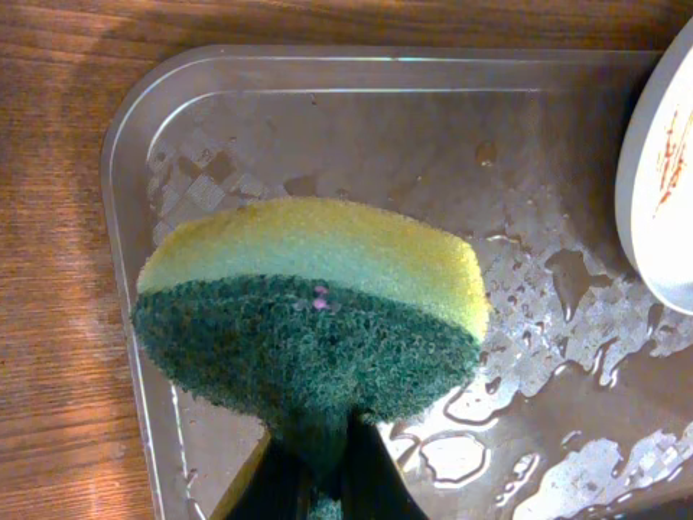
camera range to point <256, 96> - 18 cm.
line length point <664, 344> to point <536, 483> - 12 cm.
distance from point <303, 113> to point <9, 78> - 11 cm.
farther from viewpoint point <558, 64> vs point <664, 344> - Point <664, 344>.
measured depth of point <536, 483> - 29 cm.
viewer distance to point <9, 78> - 16 cm.
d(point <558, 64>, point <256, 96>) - 14 cm.
